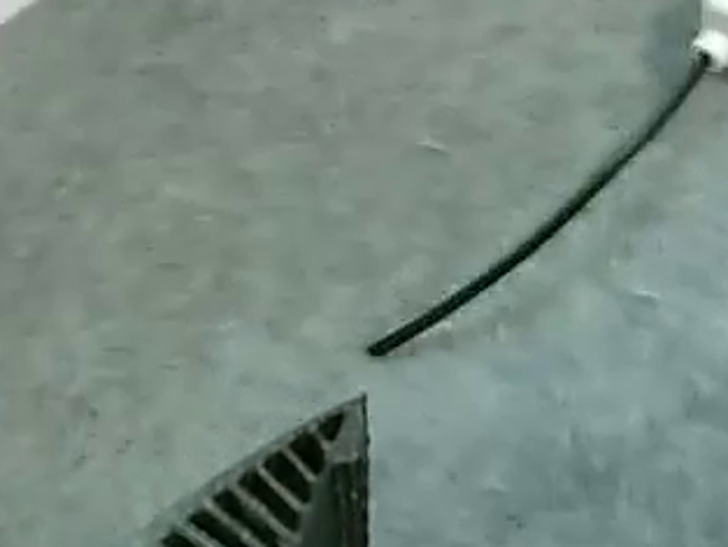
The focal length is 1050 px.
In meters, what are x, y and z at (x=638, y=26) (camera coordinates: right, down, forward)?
(0.083, -0.075, 0.315)

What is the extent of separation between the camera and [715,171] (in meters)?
0.283

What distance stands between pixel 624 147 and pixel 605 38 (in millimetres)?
51

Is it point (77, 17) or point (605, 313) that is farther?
point (77, 17)

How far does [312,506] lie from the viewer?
0.112m

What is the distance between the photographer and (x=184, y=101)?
379mm

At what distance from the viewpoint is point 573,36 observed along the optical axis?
0.323 metres

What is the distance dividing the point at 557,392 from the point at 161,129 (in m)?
0.181

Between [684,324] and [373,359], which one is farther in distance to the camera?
[373,359]

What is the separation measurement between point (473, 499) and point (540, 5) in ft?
0.525

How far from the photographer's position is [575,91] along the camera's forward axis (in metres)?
0.314

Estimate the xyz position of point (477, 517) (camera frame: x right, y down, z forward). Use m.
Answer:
(0.029, 0.062, 0.267)

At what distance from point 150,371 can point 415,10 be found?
0.148 meters

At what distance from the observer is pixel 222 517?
0.106 meters

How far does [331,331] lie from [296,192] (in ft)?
0.176

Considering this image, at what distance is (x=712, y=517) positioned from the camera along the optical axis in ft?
0.799

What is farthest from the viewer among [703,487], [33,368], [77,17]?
[77,17]

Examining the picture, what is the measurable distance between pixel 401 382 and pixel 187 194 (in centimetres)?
11.1

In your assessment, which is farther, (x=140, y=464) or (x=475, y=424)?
(x=140, y=464)

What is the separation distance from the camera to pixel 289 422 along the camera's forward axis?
302mm

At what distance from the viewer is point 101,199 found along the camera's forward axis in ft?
1.226

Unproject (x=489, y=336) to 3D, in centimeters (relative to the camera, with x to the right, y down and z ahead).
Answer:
(3.5, 1.7, 28.9)

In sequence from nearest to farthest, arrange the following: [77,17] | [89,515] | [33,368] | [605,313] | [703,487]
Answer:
[703,487] → [605,313] → [89,515] → [33,368] → [77,17]
